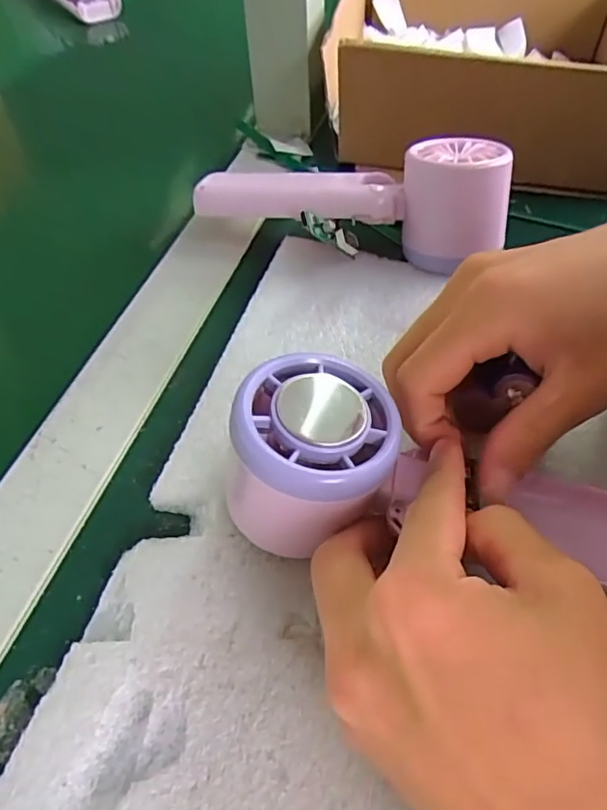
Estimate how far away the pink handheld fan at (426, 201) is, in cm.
30.4
